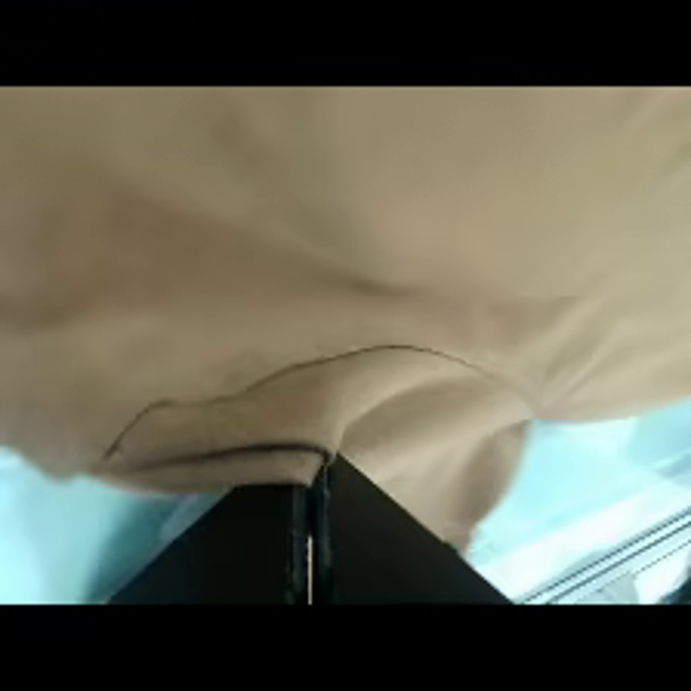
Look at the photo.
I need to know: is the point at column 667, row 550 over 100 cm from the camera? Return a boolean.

false

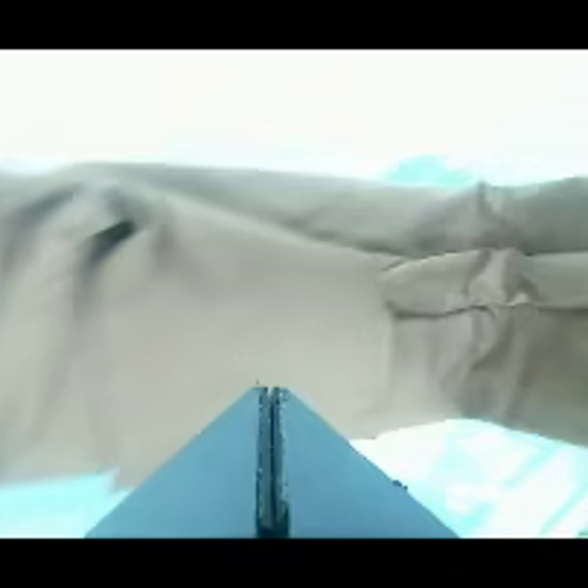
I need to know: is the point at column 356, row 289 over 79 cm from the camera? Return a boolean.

false

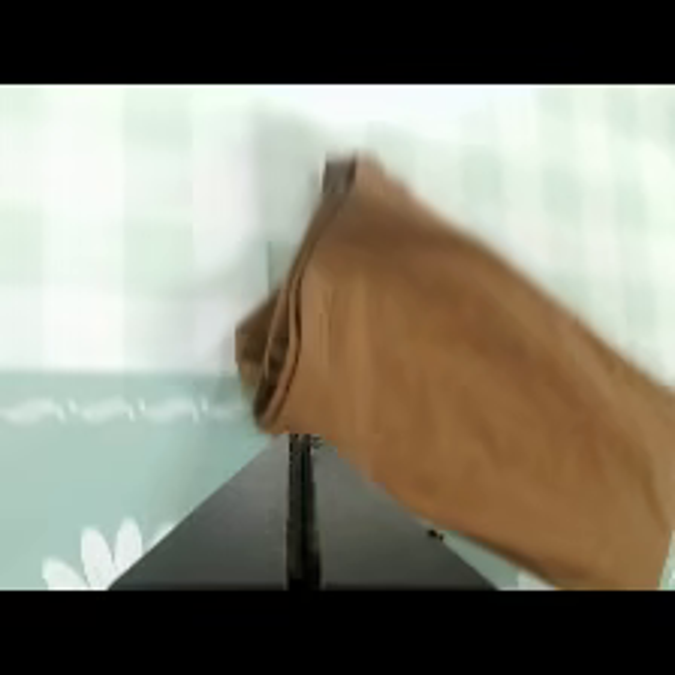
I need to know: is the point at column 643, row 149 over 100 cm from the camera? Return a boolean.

false

